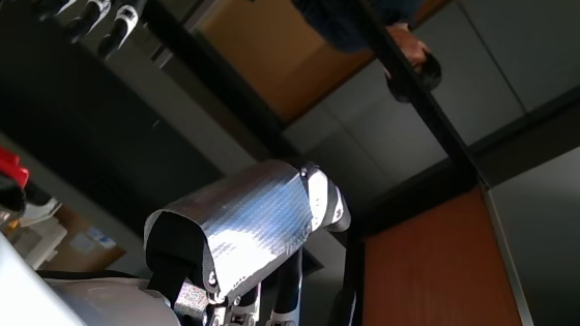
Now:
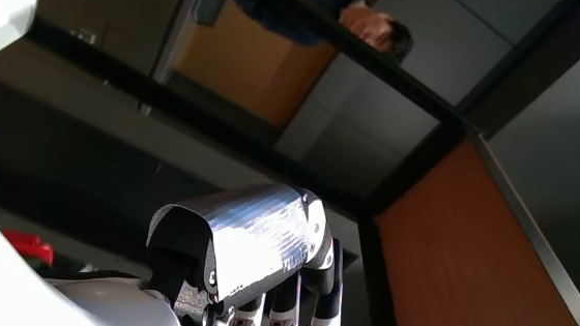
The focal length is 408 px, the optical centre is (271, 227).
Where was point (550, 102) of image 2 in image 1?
[545, 175]
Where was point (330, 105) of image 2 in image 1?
[342, 114]
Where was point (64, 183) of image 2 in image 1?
[55, 111]
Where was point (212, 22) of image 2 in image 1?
out of view
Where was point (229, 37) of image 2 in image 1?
[264, 18]
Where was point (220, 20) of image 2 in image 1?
out of view
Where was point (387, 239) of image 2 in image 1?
[372, 262]
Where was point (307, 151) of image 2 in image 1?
[306, 152]
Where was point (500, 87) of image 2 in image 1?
[504, 147]
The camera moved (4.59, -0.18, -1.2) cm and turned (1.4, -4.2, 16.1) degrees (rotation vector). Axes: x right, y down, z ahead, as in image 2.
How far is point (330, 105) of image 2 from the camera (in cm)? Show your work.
Match in image 1: (342, 114)
Lens distortion: small
With the camera's turn undone = (342, 114) rotated by (-1.4, 4.2, -16.1) degrees = (339, 104)
Shift in x = 339 - 330 = 9 px, too small to triangulate
Estimated depth ≈ 234.0 cm
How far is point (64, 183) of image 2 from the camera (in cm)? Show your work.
Match in image 1: (55, 111)
Lens distortion: small
With the camera's turn undone = (55, 111) rotated by (-1.4, 4.2, -16.1) degrees = (72, 183)
Shift in x = 72 - 64 = 8 px, too small to triangulate
Estimated depth ≈ 265.7 cm
